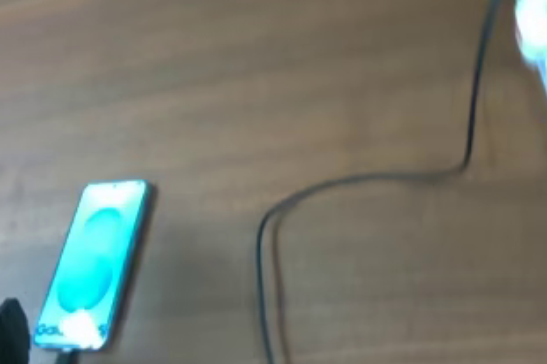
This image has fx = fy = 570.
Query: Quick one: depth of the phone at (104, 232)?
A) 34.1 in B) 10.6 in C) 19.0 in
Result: C
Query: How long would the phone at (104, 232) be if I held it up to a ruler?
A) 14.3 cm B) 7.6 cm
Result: A
